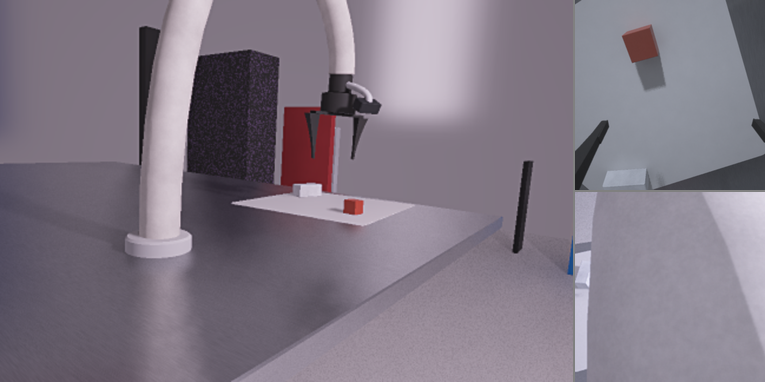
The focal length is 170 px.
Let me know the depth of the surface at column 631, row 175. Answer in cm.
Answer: 31.9
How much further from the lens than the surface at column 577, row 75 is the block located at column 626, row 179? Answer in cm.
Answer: 7.5
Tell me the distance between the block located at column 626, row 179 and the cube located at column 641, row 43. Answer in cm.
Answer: 25.0
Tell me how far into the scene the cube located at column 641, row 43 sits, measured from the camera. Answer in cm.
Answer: 18.7
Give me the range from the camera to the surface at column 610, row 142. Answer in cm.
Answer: 29.7
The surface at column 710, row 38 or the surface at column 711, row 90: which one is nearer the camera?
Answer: surface at column 710, row 38
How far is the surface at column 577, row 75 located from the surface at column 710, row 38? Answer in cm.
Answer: 18.7
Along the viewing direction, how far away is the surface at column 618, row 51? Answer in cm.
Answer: 22.2
